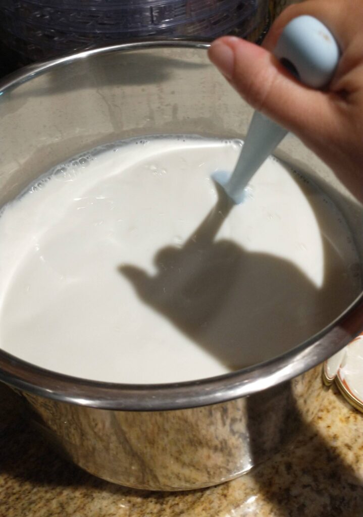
(1) How much larger is the depth of pixel (x=356, y=422) than that of the blue silicone whisk at (x=306, y=68)? Roughly is fine.
Solution: About 21 cm.
(2) Measure the straight-line distance from the blue silicone whisk at (x=306, y=68) to pixel (x=269, y=132). Roughly is fine.
Solution: About 16 cm.
(3) What's farther from the viewpoint: pixel (x=114, y=366) or pixel (x=282, y=82)?
Solution: Pixel (x=114, y=366).
(4) What's the camera's distance to pixel (x=269, y=132)? Roughly is fine.
Solution: About 67 cm.
(5) Calculate the distance from pixel (x=356, y=422) to pixel (x=114, y=366). Roughly is fine.
Solution: About 23 cm.
